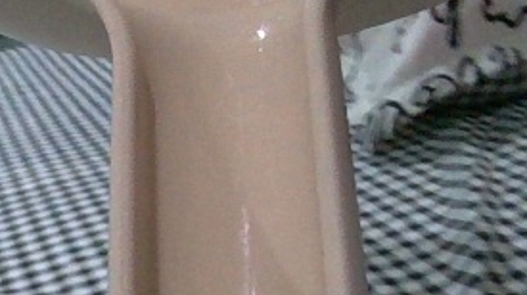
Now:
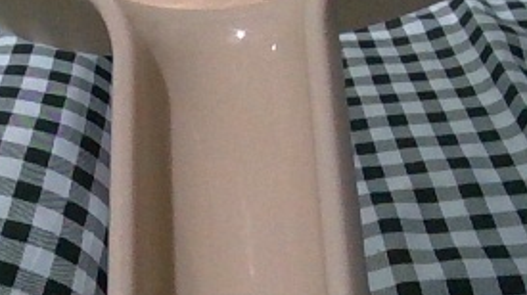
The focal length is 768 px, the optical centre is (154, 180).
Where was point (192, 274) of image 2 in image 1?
moved
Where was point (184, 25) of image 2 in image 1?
moved
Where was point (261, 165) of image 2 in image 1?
moved
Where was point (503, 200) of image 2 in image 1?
out of view
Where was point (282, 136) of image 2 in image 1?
moved
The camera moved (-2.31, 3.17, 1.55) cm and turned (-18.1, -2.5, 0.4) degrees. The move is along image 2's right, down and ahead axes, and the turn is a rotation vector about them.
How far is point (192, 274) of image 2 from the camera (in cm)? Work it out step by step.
In image 1: it moved, so can't triangulate
Depth ≈ 9.2 cm
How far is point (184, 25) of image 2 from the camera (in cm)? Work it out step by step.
In image 1: it moved, so can't triangulate
Depth ≈ 10.9 cm
